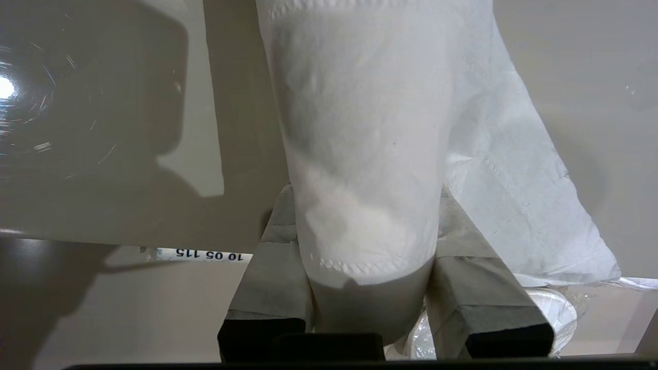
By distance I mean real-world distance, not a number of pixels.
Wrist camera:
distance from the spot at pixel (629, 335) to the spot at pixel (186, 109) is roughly 81.1 cm
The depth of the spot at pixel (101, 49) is 26.1 cm.
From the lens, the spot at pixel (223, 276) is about 35.0 cm away.
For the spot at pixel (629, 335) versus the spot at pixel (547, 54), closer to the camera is the spot at pixel (547, 54).
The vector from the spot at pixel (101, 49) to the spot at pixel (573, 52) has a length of 42.6 cm.
